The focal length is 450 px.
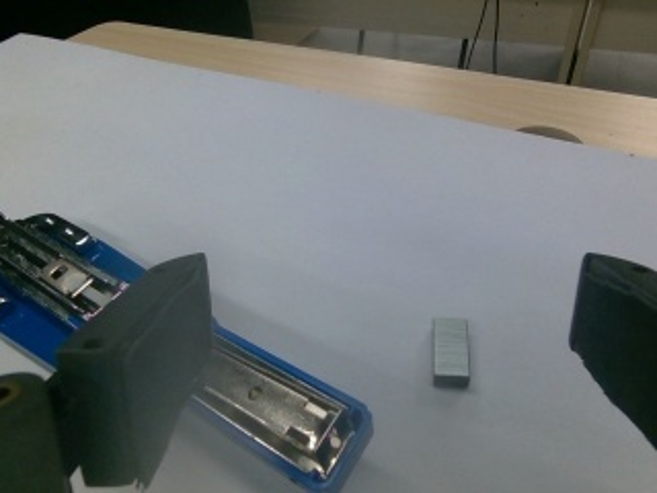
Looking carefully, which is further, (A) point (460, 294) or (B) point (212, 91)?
(B) point (212, 91)

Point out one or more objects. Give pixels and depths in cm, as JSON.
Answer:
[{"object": "stapler", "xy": [50, 278], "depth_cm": 18.1}]

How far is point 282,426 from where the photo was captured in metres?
0.117

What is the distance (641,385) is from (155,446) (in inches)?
3.25

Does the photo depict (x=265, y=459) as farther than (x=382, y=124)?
No

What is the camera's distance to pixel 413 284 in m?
0.189

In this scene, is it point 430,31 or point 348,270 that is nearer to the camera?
point 348,270

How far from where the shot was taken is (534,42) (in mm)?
1217

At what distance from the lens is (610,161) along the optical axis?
0.735 feet

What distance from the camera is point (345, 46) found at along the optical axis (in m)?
1.508

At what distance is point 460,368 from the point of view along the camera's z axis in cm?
15.3

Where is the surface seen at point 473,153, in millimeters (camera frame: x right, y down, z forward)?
(81, -52, 245)

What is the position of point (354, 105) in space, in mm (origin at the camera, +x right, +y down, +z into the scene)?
(17, -94, 297)

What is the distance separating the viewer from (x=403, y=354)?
168 mm

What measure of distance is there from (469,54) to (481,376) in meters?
1.363

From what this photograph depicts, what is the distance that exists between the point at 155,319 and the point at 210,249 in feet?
0.501

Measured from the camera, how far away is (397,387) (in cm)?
15.9

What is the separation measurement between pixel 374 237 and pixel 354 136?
87 mm
